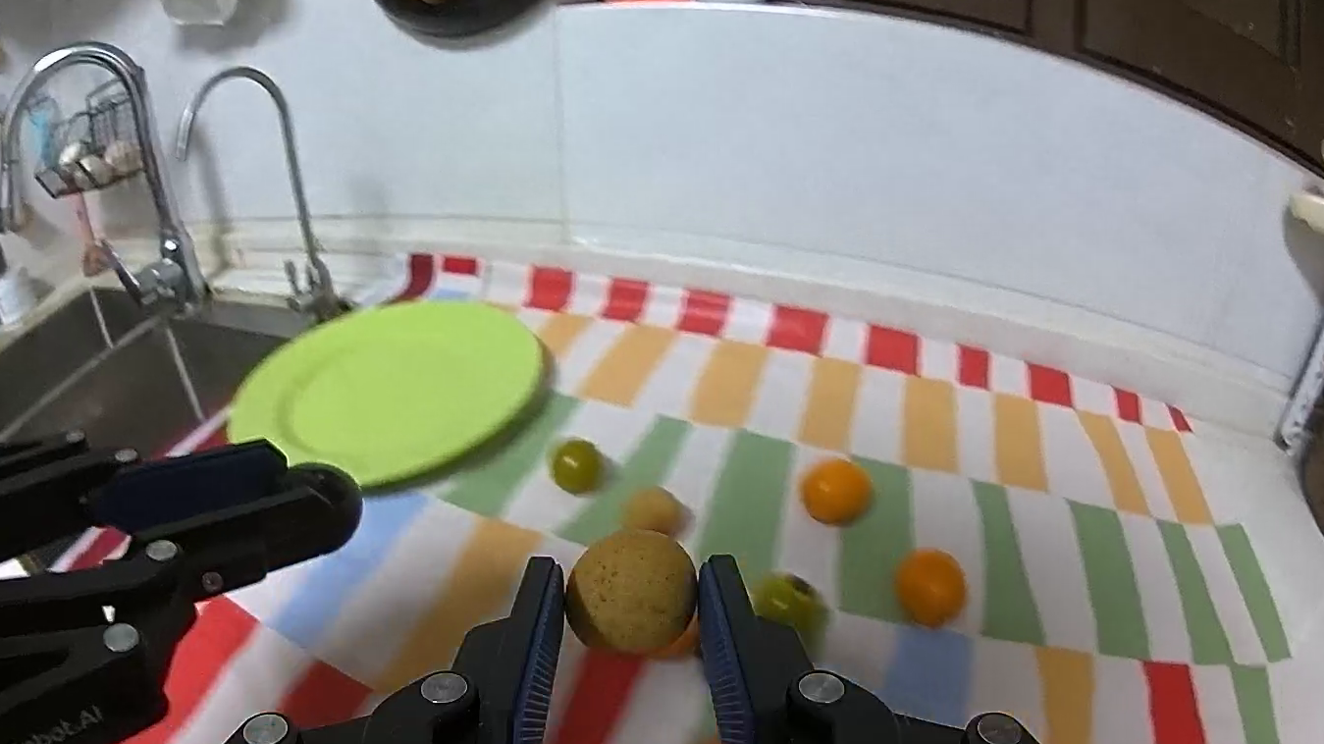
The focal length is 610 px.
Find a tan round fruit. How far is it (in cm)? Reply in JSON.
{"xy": [634, 584], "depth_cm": 11.7}
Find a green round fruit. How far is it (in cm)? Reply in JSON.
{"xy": [574, 460], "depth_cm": 30.7}
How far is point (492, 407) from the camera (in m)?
0.354
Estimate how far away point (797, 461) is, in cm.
33.4
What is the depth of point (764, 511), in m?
0.304
